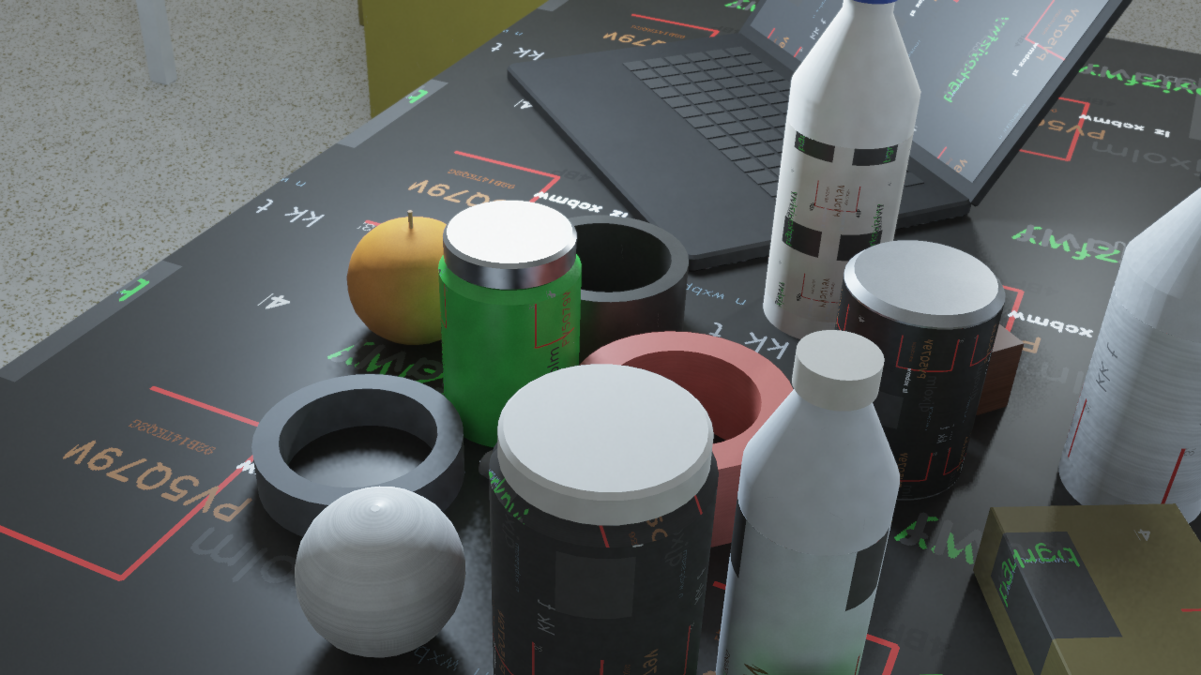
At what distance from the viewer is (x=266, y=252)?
798 millimetres

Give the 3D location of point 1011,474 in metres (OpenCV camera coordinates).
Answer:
(0.209, 0.070, 0.643)

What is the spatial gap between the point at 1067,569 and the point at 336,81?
97.04 inches

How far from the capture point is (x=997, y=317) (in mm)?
576

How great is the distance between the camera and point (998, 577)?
21.80 inches

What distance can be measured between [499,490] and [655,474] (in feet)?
0.190

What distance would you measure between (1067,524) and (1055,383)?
17.3 cm

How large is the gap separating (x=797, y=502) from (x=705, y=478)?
1.30 inches

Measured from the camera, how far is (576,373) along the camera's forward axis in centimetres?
47.6

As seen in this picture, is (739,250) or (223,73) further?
(223,73)

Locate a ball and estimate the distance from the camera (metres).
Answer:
(380, 572), 0.491 metres

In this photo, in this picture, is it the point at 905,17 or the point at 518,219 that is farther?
the point at 905,17

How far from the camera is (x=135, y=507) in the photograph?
60.2cm

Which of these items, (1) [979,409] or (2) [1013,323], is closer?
(1) [979,409]

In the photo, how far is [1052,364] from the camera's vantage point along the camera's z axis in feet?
2.380

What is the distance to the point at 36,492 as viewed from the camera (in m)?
0.608

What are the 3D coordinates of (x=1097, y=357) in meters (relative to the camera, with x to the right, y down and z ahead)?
(0.236, 0.010, 0.601)

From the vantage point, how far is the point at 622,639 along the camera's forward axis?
0.455 meters
